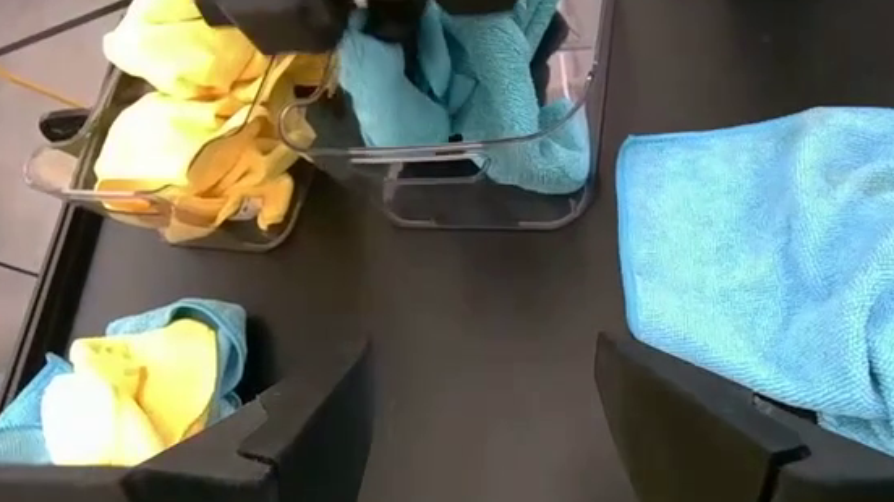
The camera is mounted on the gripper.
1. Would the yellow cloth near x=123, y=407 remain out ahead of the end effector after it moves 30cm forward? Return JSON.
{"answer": false}
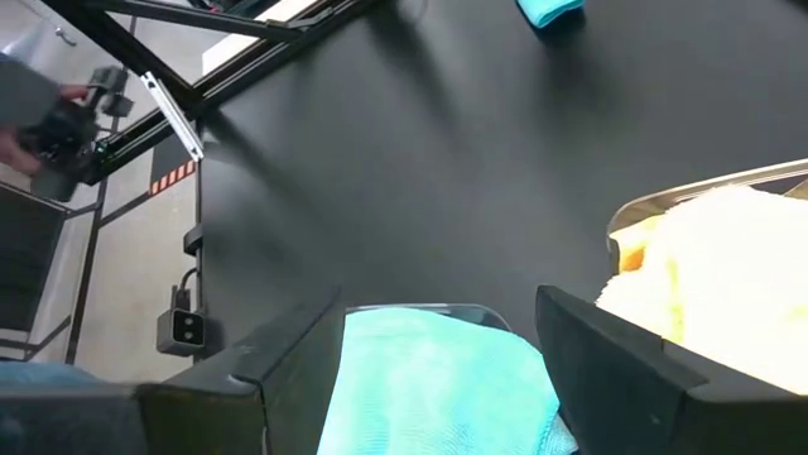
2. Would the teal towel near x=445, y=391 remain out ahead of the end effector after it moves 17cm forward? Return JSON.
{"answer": false}
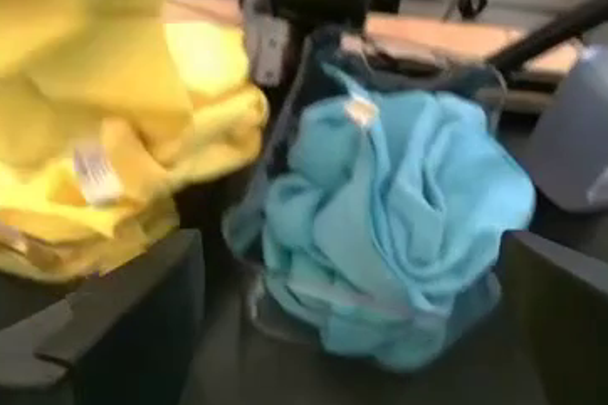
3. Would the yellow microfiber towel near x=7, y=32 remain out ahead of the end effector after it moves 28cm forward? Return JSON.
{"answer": false}
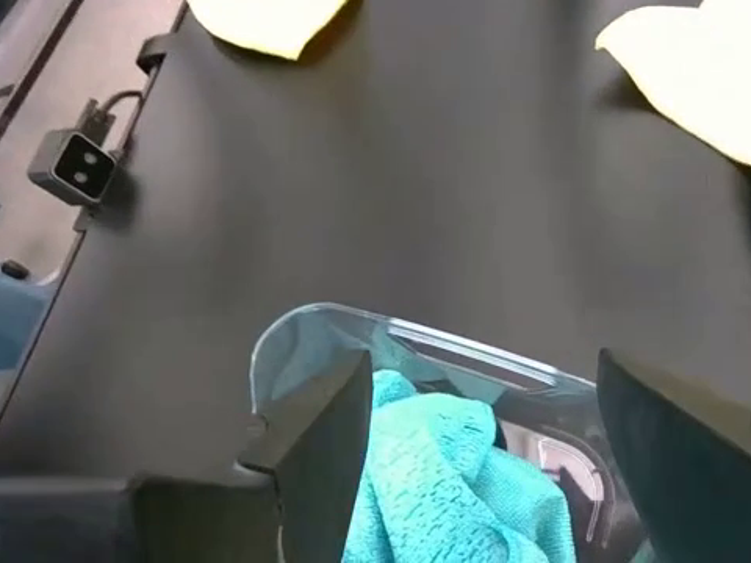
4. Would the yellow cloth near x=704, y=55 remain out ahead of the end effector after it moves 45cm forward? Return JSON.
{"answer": false}
